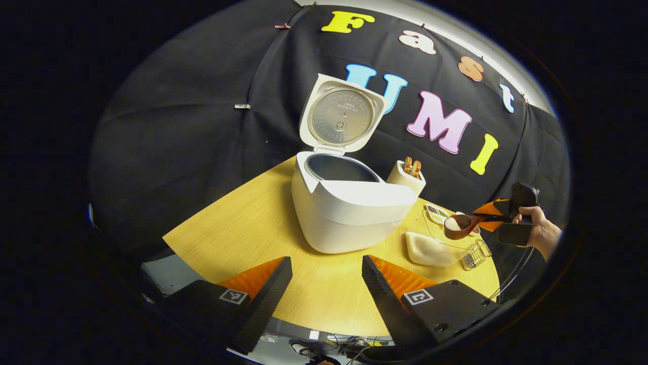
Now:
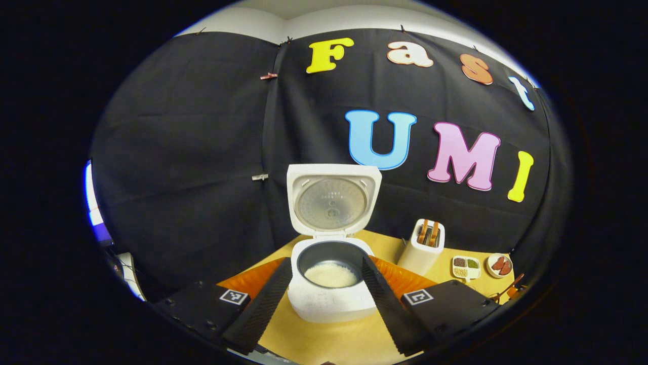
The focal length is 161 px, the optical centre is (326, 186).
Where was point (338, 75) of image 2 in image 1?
[350, 37]
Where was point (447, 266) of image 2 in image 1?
[422, 209]
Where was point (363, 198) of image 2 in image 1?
[369, 117]
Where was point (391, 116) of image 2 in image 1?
[386, 76]
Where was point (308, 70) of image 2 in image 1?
[323, 28]
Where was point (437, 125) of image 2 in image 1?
[423, 93]
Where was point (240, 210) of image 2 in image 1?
[214, 140]
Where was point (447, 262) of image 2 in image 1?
[421, 206]
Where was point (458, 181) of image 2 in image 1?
[431, 139]
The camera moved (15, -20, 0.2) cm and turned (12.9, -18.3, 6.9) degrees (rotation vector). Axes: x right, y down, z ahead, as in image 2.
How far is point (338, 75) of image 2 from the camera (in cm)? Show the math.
Match in image 1: (350, 37)
Lens distortion: too large to triangulate
Depth ~ 65.9 cm
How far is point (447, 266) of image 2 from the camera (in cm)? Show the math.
Match in image 1: (422, 209)
Lens distortion: too large to triangulate
Depth ~ 44.6 cm
